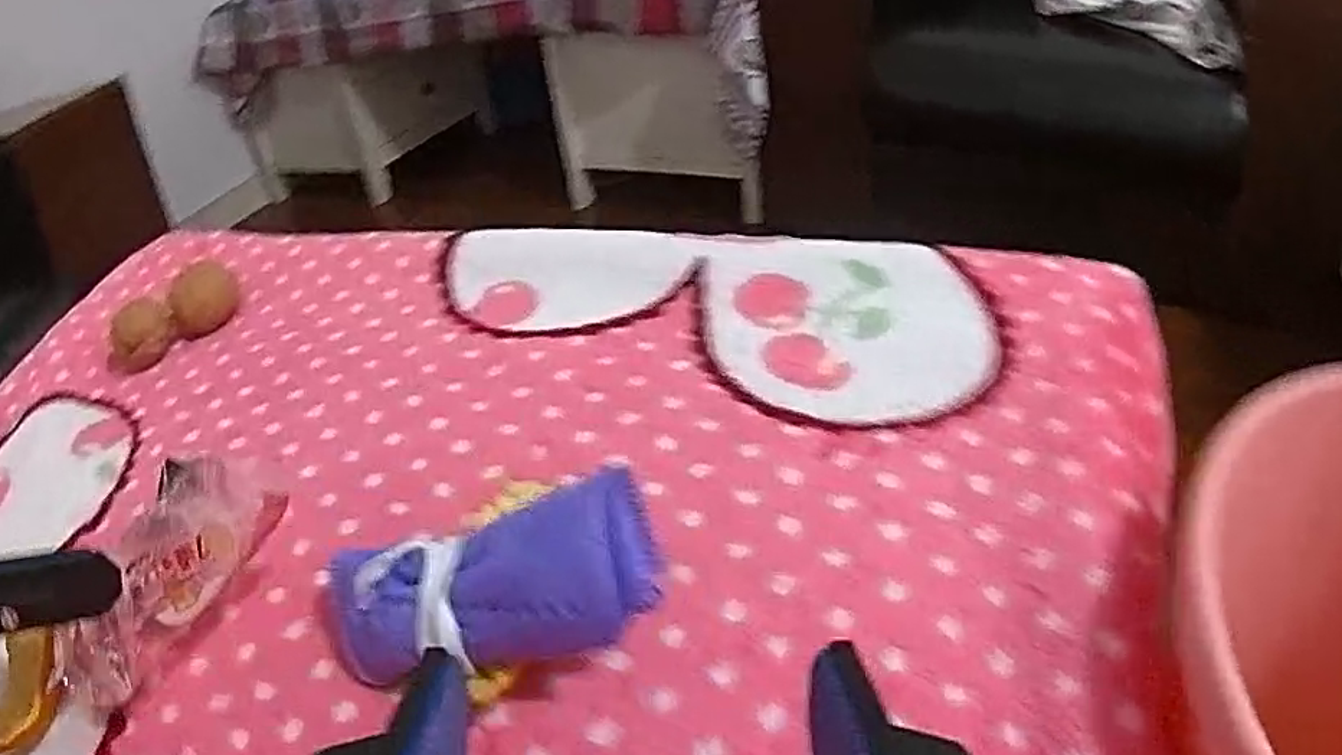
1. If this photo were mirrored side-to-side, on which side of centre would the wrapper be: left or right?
Right
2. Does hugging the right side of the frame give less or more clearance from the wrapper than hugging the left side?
More
